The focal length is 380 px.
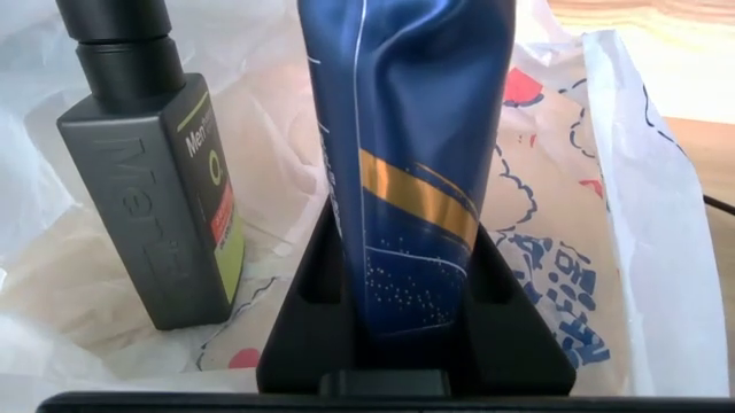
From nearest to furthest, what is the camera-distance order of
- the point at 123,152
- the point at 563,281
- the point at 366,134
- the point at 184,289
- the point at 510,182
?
the point at 366,134 < the point at 123,152 < the point at 184,289 < the point at 563,281 < the point at 510,182

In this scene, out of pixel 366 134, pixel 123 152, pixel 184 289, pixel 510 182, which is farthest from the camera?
pixel 510 182

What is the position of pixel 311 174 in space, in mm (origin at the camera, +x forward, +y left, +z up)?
(254, 37, 23)

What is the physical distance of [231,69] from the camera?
195mm

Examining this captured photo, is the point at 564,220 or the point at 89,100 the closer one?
the point at 89,100

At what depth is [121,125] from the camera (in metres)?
0.11

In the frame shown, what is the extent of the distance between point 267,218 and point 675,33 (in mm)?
415

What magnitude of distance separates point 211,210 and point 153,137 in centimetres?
3.9

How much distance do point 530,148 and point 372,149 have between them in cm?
19.0

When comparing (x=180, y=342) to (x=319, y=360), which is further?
(x=180, y=342)

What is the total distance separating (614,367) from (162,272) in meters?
0.18

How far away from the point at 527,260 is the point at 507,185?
0.175 ft

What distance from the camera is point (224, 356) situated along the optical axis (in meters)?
0.15

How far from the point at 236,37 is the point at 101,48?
0.258 feet

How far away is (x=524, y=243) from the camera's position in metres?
0.20

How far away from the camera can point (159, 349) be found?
0.15 m

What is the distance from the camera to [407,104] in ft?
0.17

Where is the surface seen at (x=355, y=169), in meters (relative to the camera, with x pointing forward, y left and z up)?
(0.059, 0.002, 0.006)

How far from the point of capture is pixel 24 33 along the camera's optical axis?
0.382 feet

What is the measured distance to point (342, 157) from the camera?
5.8cm

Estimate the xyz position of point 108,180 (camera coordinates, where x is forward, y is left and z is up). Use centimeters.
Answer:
(11.6, 8.0, 0.9)

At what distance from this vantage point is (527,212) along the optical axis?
0.695 feet
